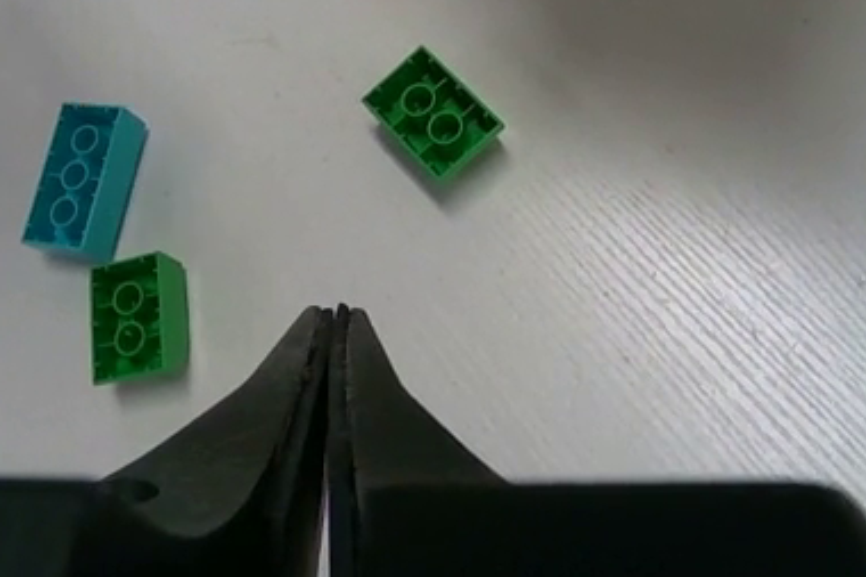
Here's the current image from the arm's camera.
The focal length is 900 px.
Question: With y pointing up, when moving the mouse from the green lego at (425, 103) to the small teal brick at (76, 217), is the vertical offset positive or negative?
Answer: negative

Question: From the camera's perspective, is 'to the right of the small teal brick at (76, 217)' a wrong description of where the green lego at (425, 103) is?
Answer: no

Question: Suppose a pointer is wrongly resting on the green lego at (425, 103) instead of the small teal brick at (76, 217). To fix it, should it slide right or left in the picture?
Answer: left

